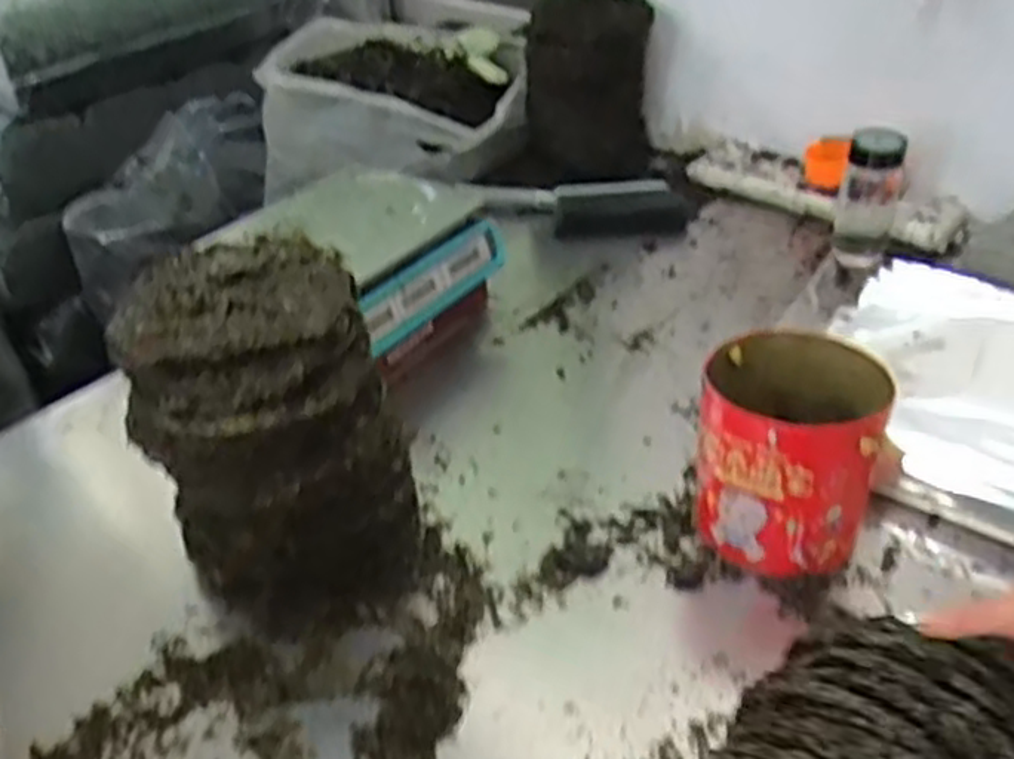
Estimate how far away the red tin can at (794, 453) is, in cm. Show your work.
Edge pixels: (791, 328), (791, 576)
True size ≈ 24.2 cm
Size in pixels = 576 - 328 = 248 px
Focal length ≈ 950 px
Distance from the camera = focal length × true size / size in pixels = 950 × 24.2 / 248 = 92.7 cm
